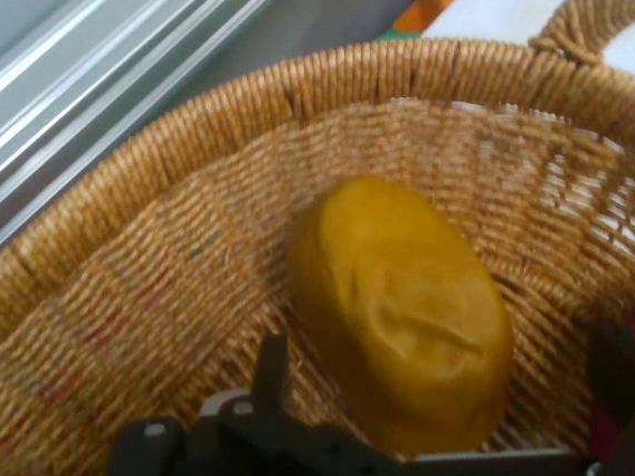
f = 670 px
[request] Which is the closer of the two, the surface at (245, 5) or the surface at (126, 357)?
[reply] The surface at (126, 357)
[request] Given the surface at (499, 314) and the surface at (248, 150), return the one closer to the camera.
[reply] The surface at (499, 314)
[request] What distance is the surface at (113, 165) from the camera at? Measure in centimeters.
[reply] 20.3 cm
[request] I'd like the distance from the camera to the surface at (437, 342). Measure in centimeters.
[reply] 19.1 cm
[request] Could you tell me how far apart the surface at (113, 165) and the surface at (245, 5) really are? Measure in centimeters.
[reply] 26.6 cm
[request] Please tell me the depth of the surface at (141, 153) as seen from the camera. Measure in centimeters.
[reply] 20.6 cm
